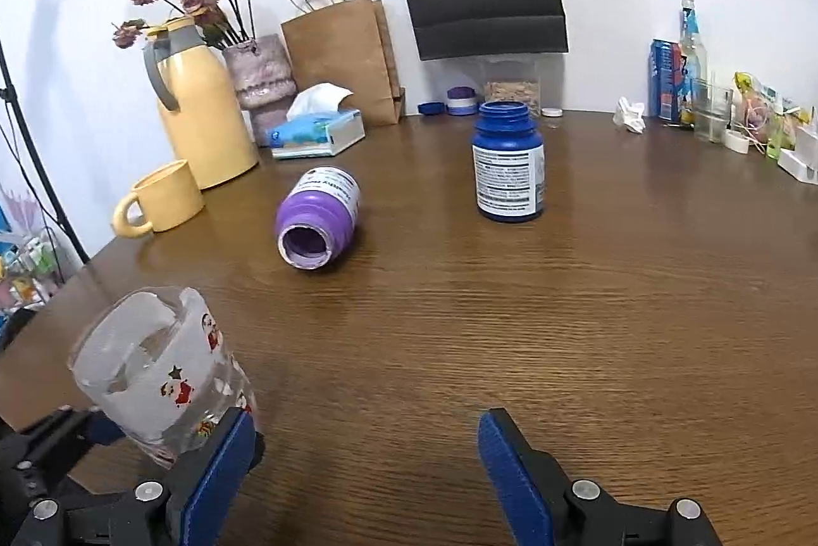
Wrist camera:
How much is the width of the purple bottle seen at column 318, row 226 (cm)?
6.5 centimeters
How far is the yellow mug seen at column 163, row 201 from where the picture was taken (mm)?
477 millimeters
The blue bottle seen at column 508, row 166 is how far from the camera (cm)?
28.3 centimeters
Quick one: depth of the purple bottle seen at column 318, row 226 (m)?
0.279 meters
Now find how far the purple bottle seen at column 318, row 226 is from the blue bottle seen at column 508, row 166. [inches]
6.2 inches
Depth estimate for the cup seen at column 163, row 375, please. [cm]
12.8 centimeters
